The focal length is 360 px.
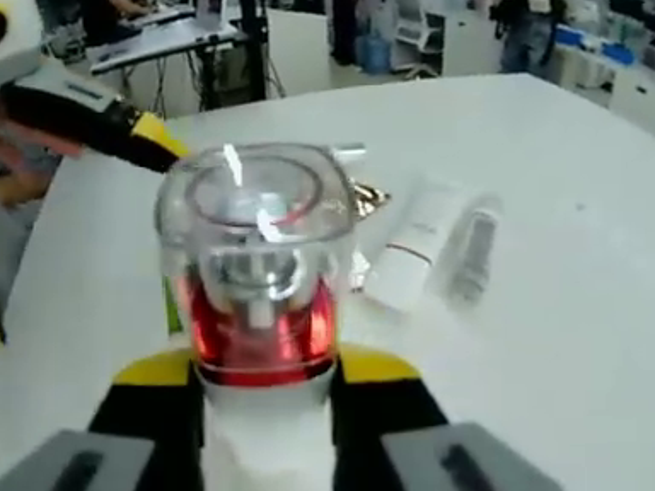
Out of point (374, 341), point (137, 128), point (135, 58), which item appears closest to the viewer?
point (137, 128)

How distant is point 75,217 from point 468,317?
397mm

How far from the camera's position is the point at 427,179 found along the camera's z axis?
1.274 feet

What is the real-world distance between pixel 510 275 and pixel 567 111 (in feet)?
1.940

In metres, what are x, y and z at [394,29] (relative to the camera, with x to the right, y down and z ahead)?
(0.737, -2.059, 3.000)

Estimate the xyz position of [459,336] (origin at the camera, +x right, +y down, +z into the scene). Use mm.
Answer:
(93, 65, 233)

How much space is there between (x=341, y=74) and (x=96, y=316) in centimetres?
337.7

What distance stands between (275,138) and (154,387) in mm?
435

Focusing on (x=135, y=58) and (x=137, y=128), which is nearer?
(x=137, y=128)

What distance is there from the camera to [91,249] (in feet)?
0.942

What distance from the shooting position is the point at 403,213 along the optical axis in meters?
0.338

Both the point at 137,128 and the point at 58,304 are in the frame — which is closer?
the point at 137,128

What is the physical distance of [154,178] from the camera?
1.278ft

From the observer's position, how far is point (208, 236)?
63 mm

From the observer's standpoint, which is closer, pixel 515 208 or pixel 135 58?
pixel 515 208

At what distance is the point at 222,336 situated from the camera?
0.077 metres

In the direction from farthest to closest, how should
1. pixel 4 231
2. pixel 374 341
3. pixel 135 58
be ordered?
pixel 135 58 > pixel 4 231 > pixel 374 341

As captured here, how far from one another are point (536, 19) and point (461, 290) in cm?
221.8

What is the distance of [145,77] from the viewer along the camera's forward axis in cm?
157.8

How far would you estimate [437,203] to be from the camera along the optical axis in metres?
0.318

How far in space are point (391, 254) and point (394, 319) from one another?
0.047 m

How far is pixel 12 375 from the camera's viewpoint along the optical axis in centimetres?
17.4

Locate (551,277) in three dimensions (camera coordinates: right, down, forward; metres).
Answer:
(0.199, 0.035, 0.271)
